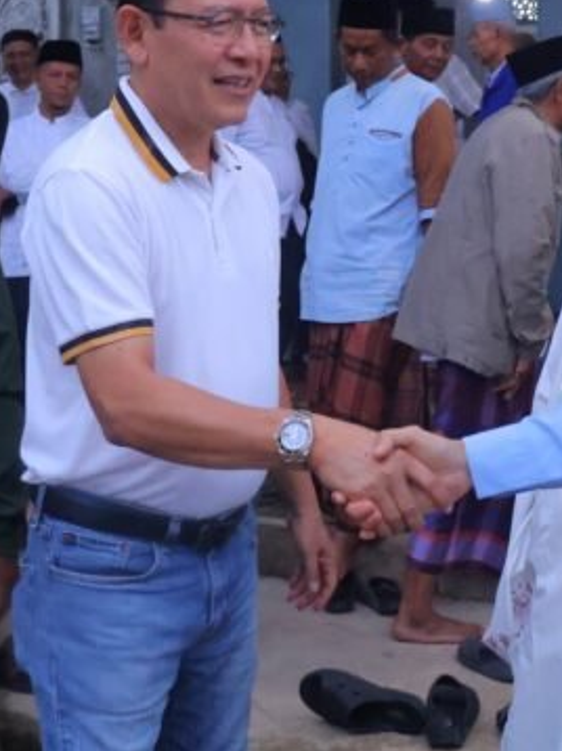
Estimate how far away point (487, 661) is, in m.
4.30
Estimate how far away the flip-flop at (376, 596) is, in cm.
494.5
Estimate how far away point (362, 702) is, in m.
3.82
